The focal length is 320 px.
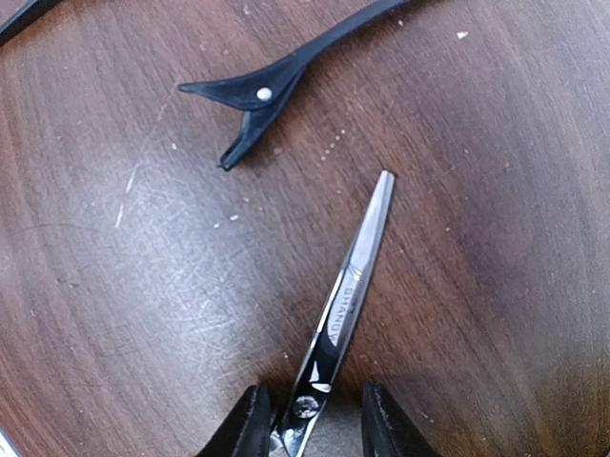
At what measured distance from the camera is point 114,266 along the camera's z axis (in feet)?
0.300

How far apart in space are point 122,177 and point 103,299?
1.64 inches

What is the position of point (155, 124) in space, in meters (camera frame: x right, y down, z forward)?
(-0.047, -0.031, 0.088)

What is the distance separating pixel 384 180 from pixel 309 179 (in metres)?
0.021

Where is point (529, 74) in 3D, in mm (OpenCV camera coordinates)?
(76, -53, 86)

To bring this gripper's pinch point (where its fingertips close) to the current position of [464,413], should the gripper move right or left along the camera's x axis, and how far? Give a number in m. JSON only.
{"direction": "right", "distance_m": 0.054}

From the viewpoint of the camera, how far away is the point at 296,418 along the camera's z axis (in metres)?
0.093

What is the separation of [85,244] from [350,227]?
0.087 m

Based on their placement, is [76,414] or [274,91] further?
[76,414]

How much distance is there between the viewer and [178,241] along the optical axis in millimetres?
91

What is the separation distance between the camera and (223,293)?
0.300ft

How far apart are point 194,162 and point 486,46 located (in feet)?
0.333

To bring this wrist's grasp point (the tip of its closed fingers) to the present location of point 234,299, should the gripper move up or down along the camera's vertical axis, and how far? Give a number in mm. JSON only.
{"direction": "up", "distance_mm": 33}

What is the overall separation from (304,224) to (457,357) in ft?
0.215

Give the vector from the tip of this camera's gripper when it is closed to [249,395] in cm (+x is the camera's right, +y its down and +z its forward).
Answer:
(-1.9, -0.6, -1.0)

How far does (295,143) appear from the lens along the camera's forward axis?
88 mm

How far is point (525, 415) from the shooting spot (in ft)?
0.307

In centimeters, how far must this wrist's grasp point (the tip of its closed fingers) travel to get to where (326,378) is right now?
0.9

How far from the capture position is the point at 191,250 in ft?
0.297

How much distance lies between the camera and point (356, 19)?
0.079 metres

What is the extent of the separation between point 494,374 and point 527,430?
0.138ft

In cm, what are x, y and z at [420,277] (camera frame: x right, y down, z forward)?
(3.3, 1.5, 9.0)

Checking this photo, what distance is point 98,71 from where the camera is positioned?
0.287 ft
